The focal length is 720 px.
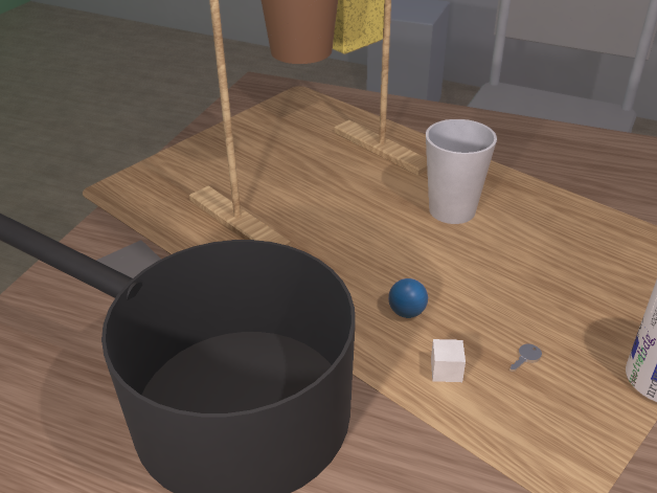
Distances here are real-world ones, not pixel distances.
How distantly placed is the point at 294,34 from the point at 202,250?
0.754 feet

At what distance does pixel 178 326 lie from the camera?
675 mm

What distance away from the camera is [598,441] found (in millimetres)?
611

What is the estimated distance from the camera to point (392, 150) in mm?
969

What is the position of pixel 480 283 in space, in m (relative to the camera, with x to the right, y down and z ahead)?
(0.163, 0.039, 0.772)

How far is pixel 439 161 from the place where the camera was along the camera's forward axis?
803 mm

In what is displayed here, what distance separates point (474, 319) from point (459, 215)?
0.532ft

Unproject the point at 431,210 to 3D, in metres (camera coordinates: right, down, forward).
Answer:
(0.124, -0.043, 0.866)

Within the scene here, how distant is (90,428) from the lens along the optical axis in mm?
627

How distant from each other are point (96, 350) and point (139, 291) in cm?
12.3

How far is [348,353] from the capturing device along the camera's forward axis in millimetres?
551

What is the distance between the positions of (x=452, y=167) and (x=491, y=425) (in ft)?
0.979

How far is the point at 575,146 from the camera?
0.997 m

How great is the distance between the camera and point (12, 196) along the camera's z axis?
2.537m

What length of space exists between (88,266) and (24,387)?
0.484ft

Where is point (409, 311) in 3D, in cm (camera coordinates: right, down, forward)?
(8.0, 6.4, 70.9)

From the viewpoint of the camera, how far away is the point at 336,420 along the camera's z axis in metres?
0.573
